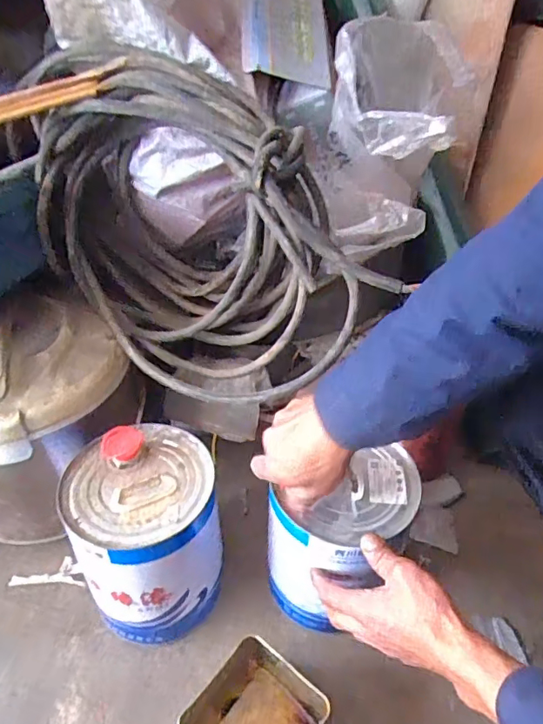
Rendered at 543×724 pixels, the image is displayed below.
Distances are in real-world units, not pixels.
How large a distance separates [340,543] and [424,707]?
247 millimetres

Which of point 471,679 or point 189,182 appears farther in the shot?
point 189,182

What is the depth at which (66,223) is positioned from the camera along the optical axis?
70.1cm

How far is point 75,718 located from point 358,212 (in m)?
0.669

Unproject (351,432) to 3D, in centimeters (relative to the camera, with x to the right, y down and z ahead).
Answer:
(6.1, 5.5, 39.5)

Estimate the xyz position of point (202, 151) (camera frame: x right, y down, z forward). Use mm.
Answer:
(-91, -277, 675)

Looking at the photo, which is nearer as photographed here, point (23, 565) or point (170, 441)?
point (170, 441)

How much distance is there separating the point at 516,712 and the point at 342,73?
62.2cm

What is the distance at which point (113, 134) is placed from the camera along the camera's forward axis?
69.1 cm

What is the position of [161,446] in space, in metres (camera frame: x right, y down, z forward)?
(-0.131, 0.101, 0.608)

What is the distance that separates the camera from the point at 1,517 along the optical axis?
67.2 cm

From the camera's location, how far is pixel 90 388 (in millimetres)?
616

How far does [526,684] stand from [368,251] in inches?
18.38

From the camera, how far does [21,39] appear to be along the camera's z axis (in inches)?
45.93

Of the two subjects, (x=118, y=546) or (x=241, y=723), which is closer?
(x=118, y=546)

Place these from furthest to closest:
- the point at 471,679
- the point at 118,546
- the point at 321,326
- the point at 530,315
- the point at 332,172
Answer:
the point at 321,326 > the point at 332,172 > the point at 118,546 > the point at 471,679 > the point at 530,315

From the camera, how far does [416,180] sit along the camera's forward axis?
0.832m

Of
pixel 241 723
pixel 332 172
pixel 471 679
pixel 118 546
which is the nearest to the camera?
pixel 471 679

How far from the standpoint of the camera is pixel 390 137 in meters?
0.573

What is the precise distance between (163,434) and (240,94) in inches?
16.89

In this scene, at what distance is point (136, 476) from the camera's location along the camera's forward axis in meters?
0.572

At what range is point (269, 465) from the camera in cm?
46.5

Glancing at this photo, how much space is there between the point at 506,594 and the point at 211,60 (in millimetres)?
796
